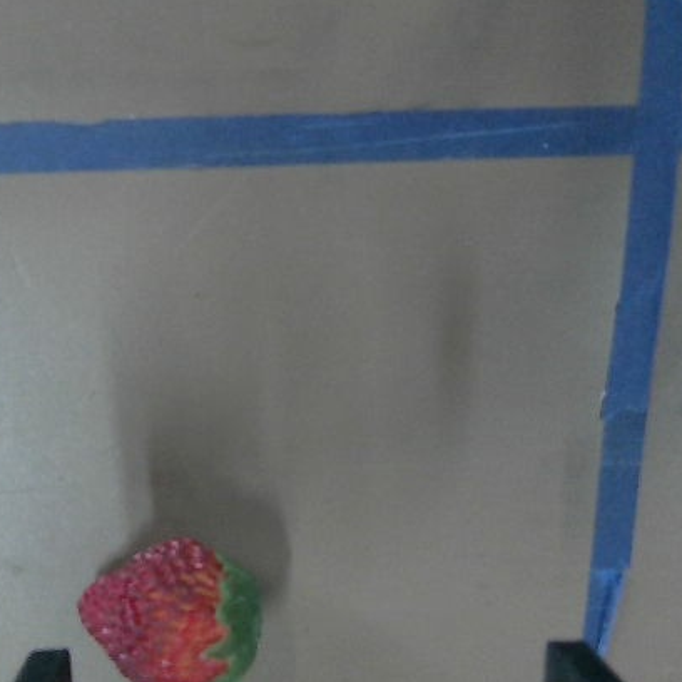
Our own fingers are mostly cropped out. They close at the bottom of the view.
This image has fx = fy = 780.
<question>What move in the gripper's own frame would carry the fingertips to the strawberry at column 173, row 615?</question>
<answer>left 2.7 cm, up 1.2 cm, back 0.4 cm</answer>
